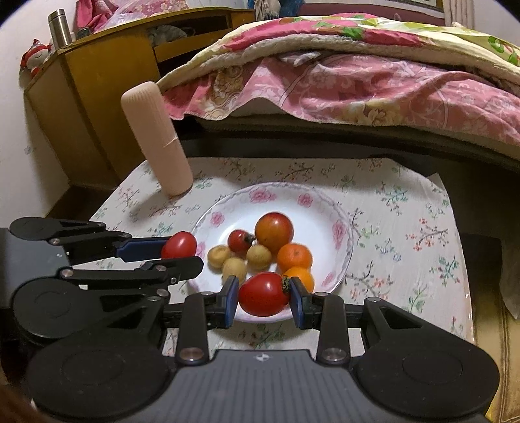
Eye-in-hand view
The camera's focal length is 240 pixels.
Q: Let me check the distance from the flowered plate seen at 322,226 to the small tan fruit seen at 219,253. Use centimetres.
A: 12.2 cm.
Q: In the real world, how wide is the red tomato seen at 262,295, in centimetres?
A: 2.7 cm.
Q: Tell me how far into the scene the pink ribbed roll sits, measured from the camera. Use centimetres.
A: 26.7 cm.
